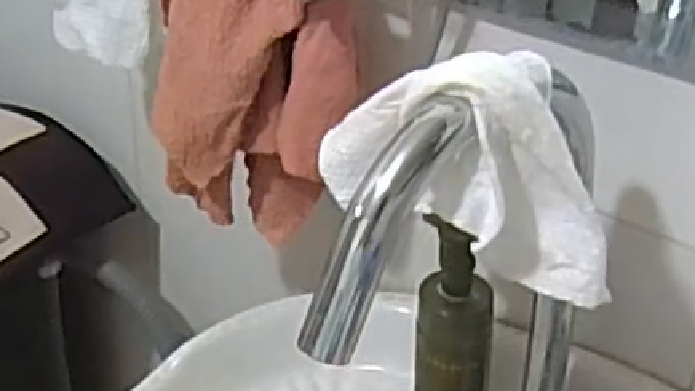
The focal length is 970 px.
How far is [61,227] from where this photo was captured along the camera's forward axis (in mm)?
835

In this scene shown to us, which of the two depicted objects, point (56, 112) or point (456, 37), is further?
point (56, 112)

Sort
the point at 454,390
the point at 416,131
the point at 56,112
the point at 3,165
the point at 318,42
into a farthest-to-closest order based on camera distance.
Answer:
the point at 56,112
the point at 3,165
the point at 454,390
the point at 318,42
the point at 416,131

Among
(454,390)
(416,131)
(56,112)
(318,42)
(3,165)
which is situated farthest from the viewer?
(56,112)

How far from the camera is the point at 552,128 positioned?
0.414 meters

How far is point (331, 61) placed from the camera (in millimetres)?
550

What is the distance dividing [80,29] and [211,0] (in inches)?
6.55

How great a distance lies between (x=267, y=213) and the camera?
2.149ft

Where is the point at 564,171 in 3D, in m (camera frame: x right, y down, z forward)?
(0.091, -0.010, 0.417)

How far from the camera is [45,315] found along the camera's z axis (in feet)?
2.934

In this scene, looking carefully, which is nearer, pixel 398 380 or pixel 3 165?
pixel 398 380

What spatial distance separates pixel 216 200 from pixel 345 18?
15.5 cm

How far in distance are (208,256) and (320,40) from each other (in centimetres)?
48.1

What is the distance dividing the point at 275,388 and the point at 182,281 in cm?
29.7

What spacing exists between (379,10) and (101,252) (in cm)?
37.4

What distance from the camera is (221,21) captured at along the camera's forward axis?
1.766ft

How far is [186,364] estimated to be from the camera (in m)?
0.677

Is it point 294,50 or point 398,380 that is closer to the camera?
point 294,50

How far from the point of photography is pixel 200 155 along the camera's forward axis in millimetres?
589

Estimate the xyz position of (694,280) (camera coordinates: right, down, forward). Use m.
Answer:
(0.200, 0.049, 0.585)

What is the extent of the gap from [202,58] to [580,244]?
241 mm

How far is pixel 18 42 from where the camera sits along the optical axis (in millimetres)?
1013

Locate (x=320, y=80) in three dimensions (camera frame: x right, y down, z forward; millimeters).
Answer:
(-16, -66, 556)
